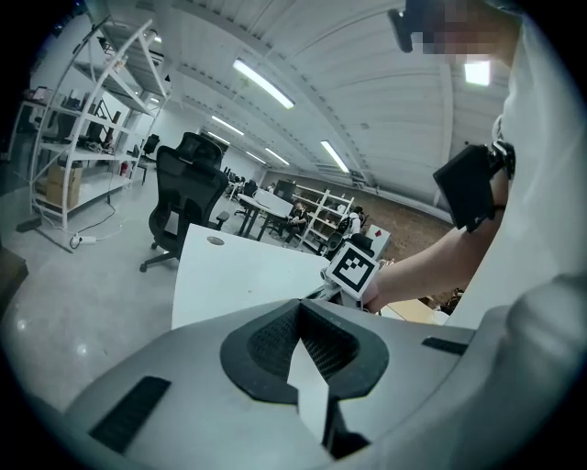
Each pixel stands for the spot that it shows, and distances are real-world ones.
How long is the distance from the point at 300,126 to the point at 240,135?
313.1cm

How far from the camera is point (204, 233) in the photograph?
418 mm

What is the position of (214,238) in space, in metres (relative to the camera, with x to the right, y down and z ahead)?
(-0.282, 0.019, 0.431)

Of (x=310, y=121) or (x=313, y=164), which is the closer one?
(x=310, y=121)

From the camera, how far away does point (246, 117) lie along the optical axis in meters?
3.53

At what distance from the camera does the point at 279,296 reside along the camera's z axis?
0.33m

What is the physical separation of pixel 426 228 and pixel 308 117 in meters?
3.91

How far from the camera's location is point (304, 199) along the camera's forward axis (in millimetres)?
4799

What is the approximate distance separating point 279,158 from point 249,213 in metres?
3.53

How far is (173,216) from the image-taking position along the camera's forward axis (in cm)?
74.7

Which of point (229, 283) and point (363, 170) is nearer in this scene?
point (229, 283)

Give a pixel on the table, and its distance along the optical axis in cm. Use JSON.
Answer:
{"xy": [234, 271], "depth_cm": 33.4}

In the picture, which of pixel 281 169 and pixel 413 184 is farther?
pixel 281 169

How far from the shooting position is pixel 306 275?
0.53m

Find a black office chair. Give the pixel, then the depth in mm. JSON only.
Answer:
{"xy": [189, 197], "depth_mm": 734}

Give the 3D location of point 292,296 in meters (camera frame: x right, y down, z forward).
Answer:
(-0.014, 0.174, 0.355)

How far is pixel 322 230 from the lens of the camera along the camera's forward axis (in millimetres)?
4503

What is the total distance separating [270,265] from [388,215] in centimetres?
416.5

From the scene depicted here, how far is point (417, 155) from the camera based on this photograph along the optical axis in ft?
6.18
